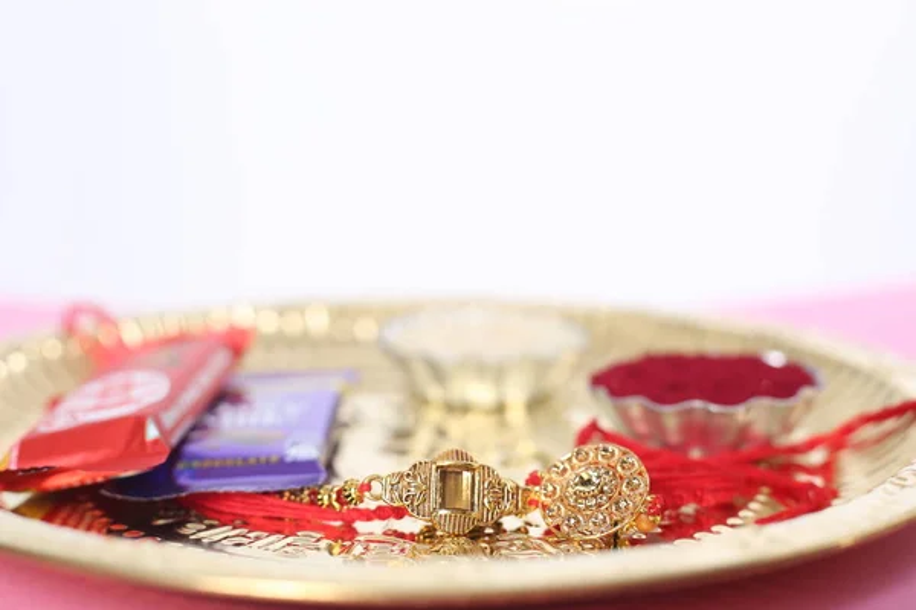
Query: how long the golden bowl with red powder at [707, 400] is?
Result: I'd guess 2.2 inches.
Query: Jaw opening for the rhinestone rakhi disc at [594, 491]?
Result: Somewhere near 1.0 inches.
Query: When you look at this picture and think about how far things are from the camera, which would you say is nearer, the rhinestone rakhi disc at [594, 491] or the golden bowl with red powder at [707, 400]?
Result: The rhinestone rakhi disc sits closer.
